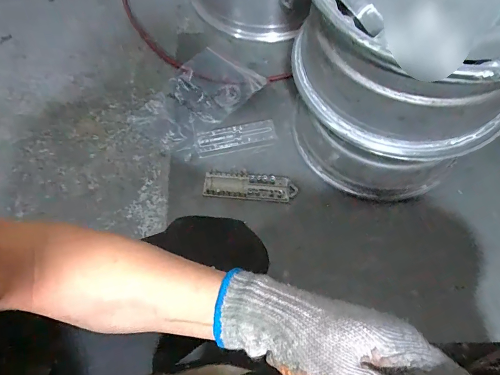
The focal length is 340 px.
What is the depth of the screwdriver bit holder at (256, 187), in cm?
76.9
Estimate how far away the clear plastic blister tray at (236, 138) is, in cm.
81.5
